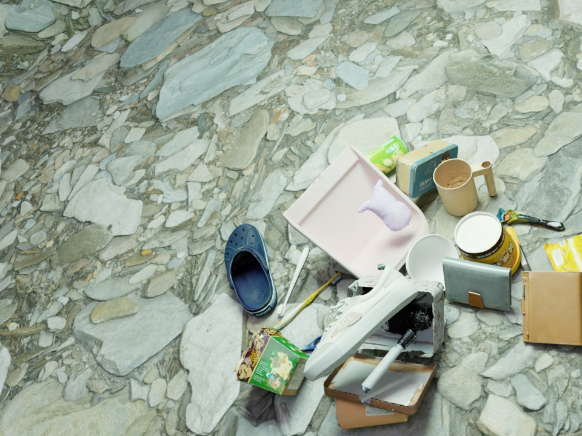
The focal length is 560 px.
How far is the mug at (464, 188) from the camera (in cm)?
120.7
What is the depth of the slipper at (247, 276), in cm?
127.7
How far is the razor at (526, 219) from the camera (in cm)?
115.6
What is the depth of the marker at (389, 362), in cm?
94.4
